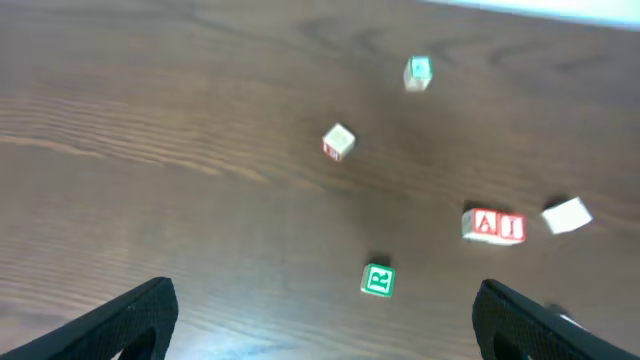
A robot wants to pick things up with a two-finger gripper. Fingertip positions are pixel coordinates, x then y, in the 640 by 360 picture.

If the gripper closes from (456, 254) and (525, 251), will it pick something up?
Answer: No

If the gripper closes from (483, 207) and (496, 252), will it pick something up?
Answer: Yes

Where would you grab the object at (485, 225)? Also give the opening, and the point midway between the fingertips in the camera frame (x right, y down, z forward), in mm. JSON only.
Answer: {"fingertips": [[487, 250], [488, 208]], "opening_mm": 52, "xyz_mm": [203, 59, 396]}

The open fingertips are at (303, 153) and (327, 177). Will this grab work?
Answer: No

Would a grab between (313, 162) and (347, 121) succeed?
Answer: Yes

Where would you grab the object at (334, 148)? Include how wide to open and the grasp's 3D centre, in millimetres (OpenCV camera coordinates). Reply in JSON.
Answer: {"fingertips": [[322, 134], [353, 160]], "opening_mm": 53, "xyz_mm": [20, -43, 424]}

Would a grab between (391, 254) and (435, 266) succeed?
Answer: No

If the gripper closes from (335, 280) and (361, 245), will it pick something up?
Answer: No

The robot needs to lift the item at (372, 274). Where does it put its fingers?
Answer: [[353, 274], [398, 285]]

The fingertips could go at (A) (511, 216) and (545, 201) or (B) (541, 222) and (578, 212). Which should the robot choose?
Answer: B

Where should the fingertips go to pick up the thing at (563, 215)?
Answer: [[529, 210], [589, 223]]

